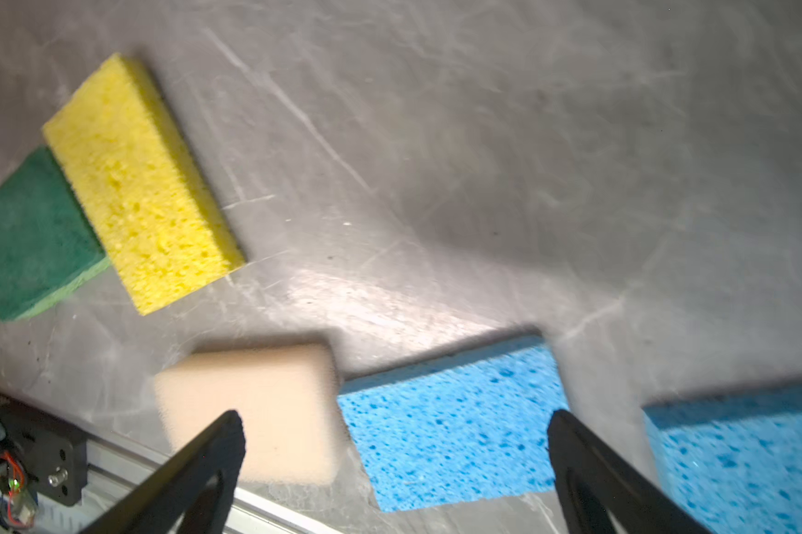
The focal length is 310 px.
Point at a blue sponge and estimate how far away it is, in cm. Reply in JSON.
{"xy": [446, 420], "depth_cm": 17.1}
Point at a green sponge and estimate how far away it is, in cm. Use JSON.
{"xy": [32, 247], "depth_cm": 20.2}
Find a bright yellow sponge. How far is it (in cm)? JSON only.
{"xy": [114, 139], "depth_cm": 17.6}
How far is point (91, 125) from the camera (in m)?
0.178
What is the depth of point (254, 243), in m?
0.191
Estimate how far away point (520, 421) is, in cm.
16.2
